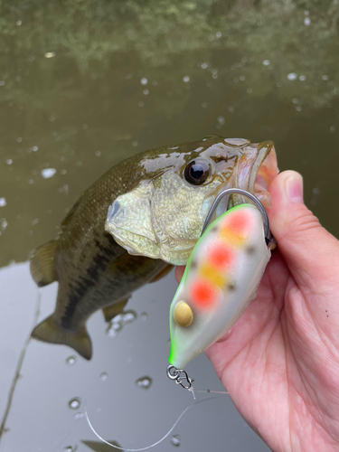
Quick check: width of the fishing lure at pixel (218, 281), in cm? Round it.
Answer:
3cm
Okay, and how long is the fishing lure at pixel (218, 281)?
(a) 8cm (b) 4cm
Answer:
a
